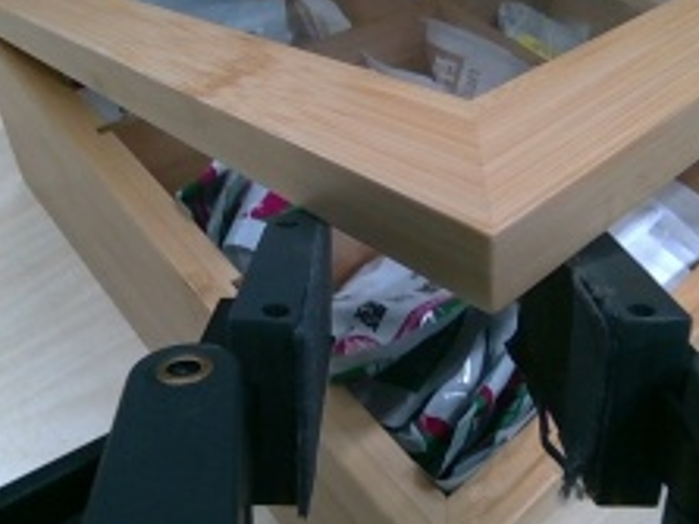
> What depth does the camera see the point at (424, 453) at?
5.7 inches
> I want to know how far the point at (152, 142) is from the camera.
8.3 inches
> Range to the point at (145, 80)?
5.0 inches
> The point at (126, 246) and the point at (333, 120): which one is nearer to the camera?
the point at (333, 120)
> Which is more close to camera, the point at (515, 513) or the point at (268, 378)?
the point at (268, 378)
